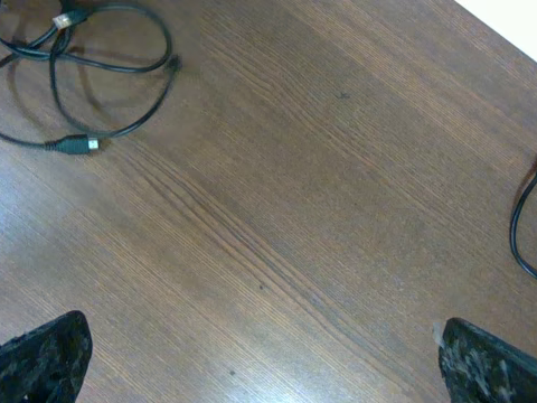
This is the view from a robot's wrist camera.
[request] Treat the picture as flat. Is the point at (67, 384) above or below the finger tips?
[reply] Below
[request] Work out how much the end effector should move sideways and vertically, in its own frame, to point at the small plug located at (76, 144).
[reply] 8.6 inches left, 1.6 inches down
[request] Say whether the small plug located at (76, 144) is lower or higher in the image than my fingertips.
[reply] Higher
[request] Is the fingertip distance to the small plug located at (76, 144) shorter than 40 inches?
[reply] Yes
